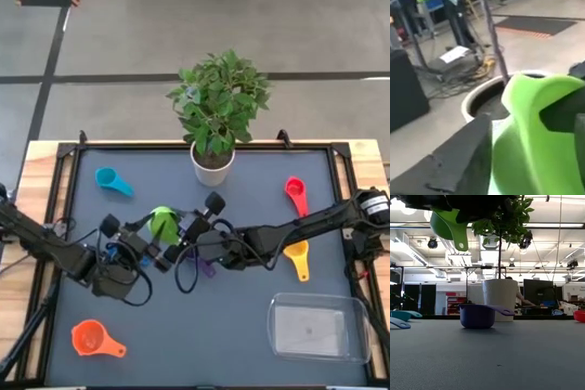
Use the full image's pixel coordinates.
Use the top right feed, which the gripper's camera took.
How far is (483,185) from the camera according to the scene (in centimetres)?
8.7

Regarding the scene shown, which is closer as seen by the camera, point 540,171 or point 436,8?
point 540,171

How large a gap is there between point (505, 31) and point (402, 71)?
202.7 cm

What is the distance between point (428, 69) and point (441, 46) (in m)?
0.677

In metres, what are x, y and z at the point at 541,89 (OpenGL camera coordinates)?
(0.020, 0.003, -0.121)

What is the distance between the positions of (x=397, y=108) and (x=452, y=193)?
108.71 inches

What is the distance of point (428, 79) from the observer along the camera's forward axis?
357.8 centimetres

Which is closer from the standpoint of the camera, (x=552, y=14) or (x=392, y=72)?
(x=392, y=72)

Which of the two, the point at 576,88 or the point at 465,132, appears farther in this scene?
the point at 576,88

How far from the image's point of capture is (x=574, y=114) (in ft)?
0.393

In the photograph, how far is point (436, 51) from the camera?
13.094 feet

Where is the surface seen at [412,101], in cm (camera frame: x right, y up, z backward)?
(-63.2, -3.3, -277.9)

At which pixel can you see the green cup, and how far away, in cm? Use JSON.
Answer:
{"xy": [527, 173], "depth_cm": 11.1}

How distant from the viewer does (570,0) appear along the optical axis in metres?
4.736

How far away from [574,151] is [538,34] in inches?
151.71

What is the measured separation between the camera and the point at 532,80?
120 mm

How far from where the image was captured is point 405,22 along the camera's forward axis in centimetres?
351.8

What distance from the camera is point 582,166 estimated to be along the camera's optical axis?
3.86 inches
